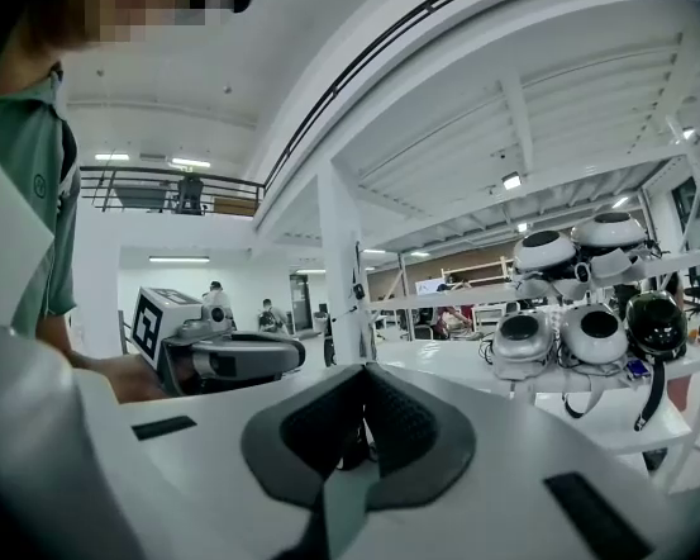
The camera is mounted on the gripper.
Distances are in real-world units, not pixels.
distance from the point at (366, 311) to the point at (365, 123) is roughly 130.0 centimeters
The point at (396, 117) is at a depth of 98.2 centimeters.
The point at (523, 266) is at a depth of 62.5 centimeters.
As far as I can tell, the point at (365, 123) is 105.4 centimeters from the camera.
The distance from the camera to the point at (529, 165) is 134.7 centimeters.
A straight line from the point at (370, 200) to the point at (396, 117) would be 139.1 centimeters long.
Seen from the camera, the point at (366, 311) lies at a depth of 131.3 centimeters.
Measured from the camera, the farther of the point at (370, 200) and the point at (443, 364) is the point at (370, 200).
